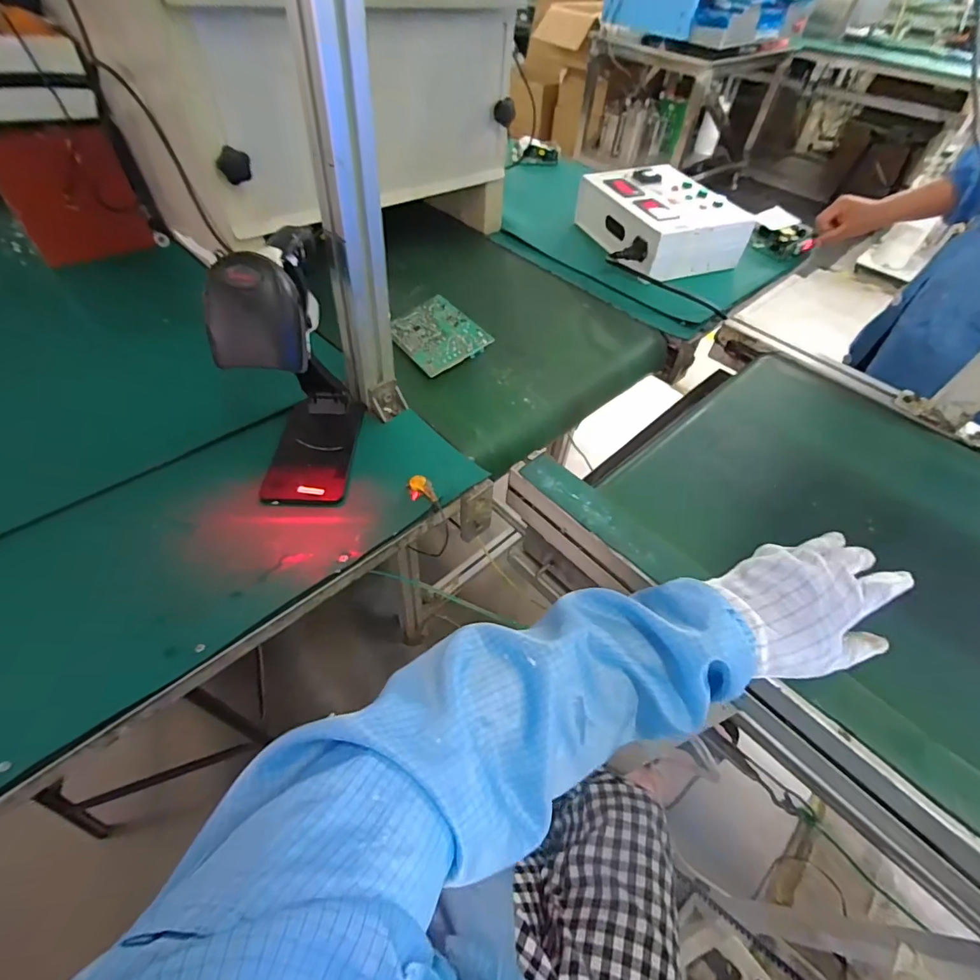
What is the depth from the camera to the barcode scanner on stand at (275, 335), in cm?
42.9
